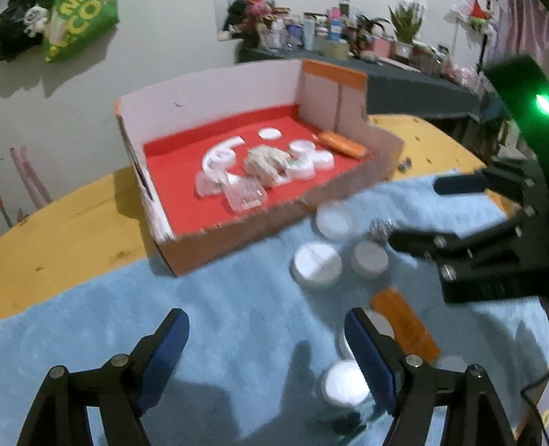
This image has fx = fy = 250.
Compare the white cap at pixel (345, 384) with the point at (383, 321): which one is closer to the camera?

the white cap at pixel (345, 384)

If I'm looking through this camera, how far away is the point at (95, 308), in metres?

approx. 0.16 m

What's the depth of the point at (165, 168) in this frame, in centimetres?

approx. 28 cm

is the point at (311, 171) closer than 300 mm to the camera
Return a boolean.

true

